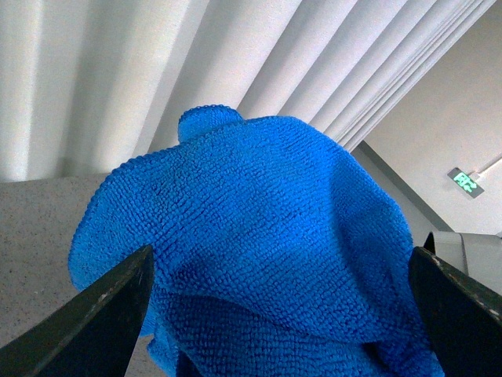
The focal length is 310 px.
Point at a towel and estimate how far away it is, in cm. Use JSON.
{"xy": [259, 227], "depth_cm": 11.5}
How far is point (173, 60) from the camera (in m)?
0.442
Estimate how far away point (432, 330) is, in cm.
9.0
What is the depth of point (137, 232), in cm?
10.8
